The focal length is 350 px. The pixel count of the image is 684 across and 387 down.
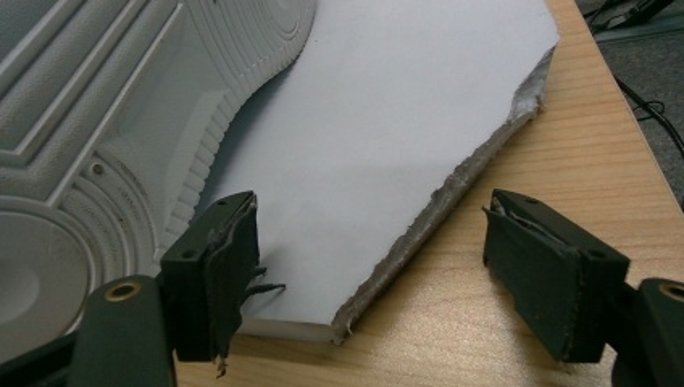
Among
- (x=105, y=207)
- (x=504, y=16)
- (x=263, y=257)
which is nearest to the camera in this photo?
(x=105, y=207)

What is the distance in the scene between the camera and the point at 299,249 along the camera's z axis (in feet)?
0.36

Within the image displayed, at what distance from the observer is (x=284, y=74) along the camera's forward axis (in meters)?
0.18

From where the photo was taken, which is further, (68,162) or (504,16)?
(504,16)

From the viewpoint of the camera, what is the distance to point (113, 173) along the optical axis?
0.09 metres

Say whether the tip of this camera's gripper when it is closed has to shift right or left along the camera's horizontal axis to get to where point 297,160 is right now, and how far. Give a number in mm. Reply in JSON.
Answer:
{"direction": "left", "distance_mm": 26}

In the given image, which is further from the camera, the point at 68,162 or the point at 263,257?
the point at 263,257

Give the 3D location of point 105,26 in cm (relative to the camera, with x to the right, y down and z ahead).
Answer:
(-6.2, -4.4, 9.2)

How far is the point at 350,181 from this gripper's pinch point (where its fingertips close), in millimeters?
14

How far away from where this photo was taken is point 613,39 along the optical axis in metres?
1.04

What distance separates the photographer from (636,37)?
1.02m

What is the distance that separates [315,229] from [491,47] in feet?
0.33

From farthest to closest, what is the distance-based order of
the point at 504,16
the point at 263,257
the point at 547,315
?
1. the point at 504,16
2. the point at 263,257
3. the point at 547,315

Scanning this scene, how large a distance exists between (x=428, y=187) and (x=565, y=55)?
0.10 metres

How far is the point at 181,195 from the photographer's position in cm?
11.5

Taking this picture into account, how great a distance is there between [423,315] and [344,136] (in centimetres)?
7.0

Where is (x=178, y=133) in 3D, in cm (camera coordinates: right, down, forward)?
(-5.3, -2.0, 11.4)

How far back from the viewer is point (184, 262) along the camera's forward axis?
6.4 centimetres

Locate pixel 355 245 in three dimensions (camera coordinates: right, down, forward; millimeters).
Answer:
(4, 16, 104)

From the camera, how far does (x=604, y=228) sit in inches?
4.04

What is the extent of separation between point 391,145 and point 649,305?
0.274 feet

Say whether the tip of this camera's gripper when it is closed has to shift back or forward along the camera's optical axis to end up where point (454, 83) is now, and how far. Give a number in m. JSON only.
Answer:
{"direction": "forward", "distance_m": 0.021}

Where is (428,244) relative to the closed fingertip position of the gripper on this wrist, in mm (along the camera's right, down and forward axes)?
(20, 11, 5)

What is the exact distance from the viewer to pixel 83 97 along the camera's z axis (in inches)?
3.40

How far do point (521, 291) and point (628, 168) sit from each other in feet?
0.23

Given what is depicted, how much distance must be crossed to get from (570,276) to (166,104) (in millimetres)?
116
